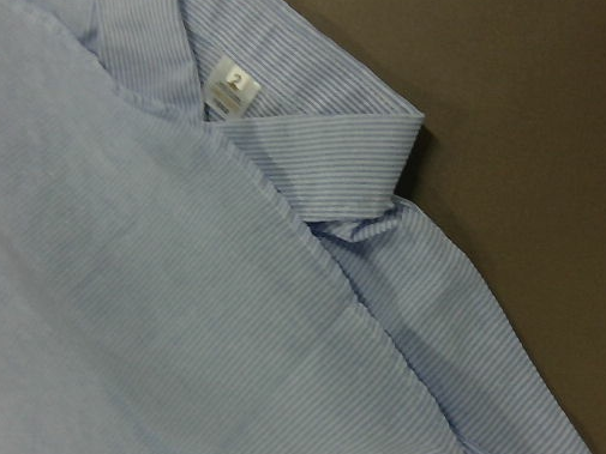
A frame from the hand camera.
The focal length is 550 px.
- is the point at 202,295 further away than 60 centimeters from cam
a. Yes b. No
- b.
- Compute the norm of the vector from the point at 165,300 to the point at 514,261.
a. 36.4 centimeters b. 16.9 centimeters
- b.
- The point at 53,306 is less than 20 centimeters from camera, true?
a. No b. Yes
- a.
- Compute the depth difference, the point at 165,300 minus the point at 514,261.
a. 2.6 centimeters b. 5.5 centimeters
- b.
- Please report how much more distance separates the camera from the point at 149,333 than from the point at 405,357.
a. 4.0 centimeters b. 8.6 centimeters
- a.
